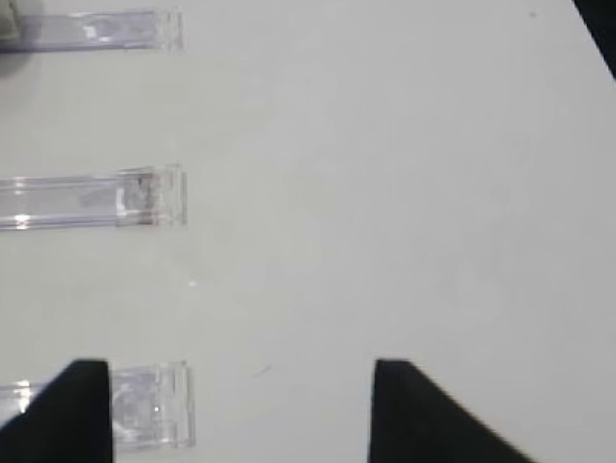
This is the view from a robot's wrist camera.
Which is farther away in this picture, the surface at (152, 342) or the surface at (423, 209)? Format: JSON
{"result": "surface at (423, 209)"}
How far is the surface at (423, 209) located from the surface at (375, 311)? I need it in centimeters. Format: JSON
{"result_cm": 7.3}
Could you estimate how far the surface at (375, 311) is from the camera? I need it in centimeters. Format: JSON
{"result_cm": 35.9}
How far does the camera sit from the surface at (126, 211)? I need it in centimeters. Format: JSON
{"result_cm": 38.1}
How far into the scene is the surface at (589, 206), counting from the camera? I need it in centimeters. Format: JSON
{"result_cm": 42.1}
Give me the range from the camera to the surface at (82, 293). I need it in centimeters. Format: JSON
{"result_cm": 34.6}
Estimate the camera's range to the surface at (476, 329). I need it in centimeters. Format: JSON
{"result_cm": 36.0}
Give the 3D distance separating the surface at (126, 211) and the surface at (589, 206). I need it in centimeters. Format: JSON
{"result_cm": 24.7}
